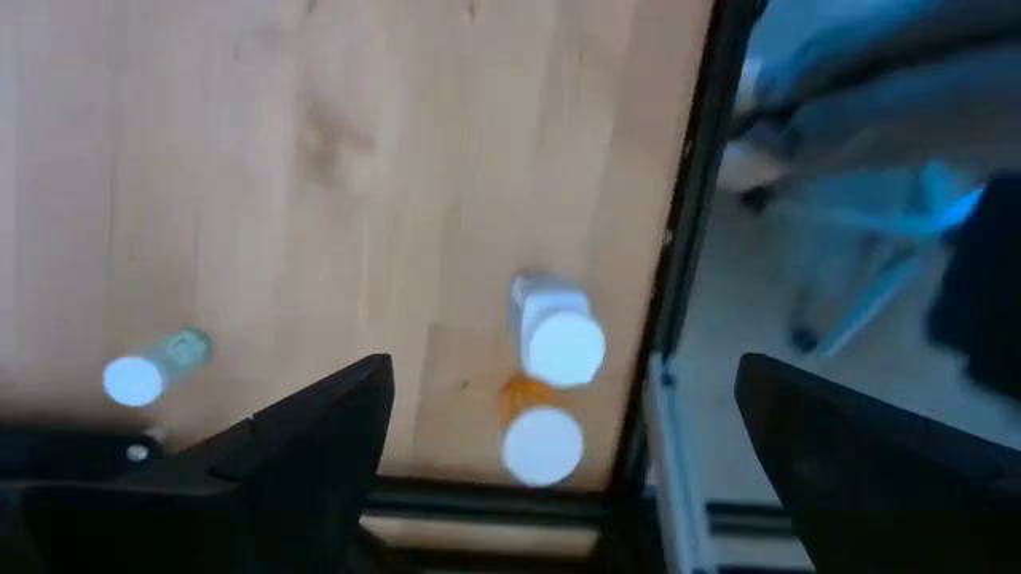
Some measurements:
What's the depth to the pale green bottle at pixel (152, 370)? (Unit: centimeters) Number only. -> 25.4
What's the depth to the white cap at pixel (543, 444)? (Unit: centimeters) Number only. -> 28.5
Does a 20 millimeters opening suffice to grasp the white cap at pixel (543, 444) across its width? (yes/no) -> No
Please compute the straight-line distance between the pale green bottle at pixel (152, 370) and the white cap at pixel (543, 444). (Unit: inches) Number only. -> 8.0
